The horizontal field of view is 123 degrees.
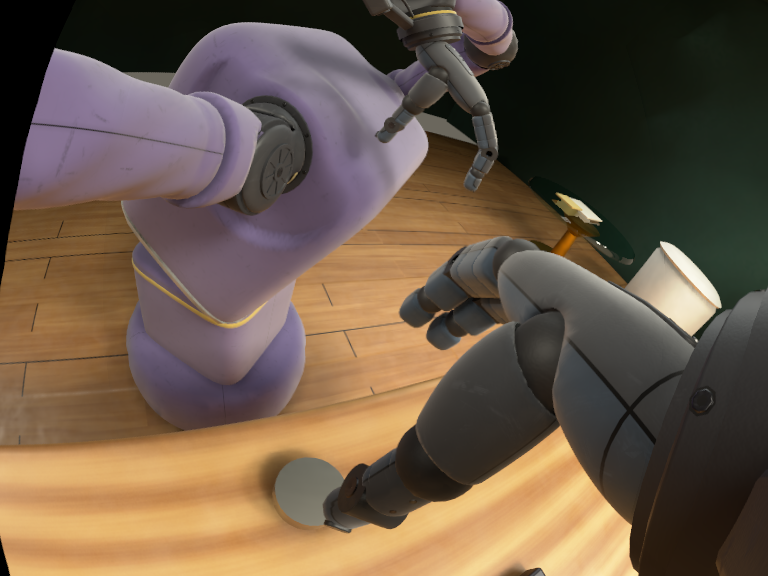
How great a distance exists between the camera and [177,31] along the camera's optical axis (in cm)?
274.4

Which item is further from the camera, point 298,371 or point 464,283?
point 298,371

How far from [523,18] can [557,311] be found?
542.9 cm

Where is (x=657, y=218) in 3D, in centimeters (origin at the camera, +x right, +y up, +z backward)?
(268.5, 68.2, -275.1)

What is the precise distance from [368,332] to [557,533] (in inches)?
45.93

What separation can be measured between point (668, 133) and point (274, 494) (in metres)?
4.019

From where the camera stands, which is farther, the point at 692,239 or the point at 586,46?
the point at 586,46

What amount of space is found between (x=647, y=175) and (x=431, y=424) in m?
3.938

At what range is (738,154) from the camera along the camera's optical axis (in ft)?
6.273

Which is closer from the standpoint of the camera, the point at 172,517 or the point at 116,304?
the point at 172,517

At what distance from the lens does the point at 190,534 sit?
0.185 metres

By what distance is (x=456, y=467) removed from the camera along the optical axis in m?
0.072

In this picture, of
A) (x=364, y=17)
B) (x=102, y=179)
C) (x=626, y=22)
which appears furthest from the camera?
(x=364, y=17)

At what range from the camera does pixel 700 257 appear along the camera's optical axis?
2.399m

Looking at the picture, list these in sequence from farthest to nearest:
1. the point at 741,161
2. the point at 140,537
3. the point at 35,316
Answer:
the point at 741,161, the point at 35,316, the point at 140,537

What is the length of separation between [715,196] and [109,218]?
443.0 cm

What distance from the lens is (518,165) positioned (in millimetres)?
4155

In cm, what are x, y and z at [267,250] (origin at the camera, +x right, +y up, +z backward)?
(-15.5, 5.0, -45.8)

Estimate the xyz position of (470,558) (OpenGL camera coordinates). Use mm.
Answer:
(74, -232, -239)

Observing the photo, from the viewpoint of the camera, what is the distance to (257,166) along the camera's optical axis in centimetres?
30.0

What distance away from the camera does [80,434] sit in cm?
69.7

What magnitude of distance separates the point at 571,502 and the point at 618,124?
13.118 ft

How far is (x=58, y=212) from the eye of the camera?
118.4cm
